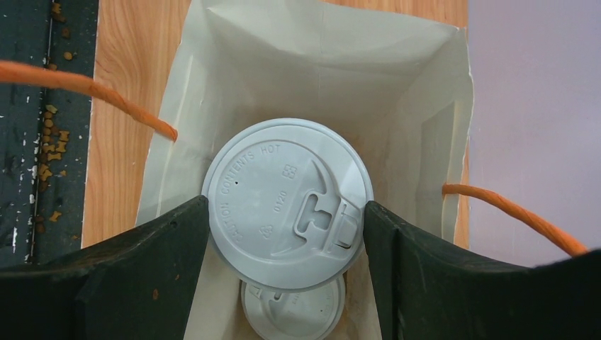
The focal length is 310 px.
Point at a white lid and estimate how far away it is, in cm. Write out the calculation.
Location: (286, 173)
Endpoints: (273, 119), (307, 289)
Span in the image = √((307 − 273)² + (289 − 119)²) = 173 px
Physical span ≈ 8.1 cm
Distance from the camera = focal length × physical span / span in the image = 310 × 8.1 / 173 = 14.5 cm
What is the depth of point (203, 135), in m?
0.158
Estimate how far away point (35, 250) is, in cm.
26.0
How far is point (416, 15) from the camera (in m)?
0.588
